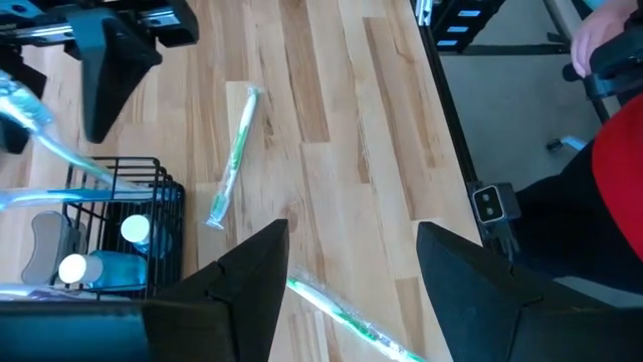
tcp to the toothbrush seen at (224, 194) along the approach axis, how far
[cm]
26 cm.
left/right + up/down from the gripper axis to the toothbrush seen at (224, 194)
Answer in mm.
129 mm to the left and 89 mm down.
